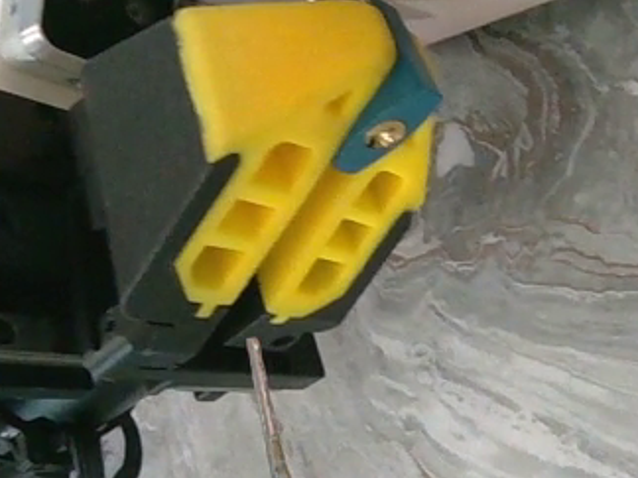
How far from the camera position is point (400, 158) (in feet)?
0.519

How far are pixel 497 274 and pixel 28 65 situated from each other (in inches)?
5.78

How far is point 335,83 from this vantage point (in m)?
0.135

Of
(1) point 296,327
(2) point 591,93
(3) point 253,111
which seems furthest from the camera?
(2) point 591,93

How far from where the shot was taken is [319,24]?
0.139 metres

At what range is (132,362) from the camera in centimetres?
15.5

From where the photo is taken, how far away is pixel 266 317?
0.557 feet

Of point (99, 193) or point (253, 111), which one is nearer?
point (253, 111)

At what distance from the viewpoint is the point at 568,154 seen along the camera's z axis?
212mm

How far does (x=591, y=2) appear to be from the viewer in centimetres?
20.7

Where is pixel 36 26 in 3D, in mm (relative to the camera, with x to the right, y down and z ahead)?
(-69, -52, 184)

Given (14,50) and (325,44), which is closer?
(325,44)

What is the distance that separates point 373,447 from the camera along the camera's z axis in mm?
302

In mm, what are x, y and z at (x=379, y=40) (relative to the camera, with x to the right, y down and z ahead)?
(11, -35, 138)

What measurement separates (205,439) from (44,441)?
0.326m

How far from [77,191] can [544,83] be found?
13.4 centimetres

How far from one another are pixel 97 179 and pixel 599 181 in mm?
126
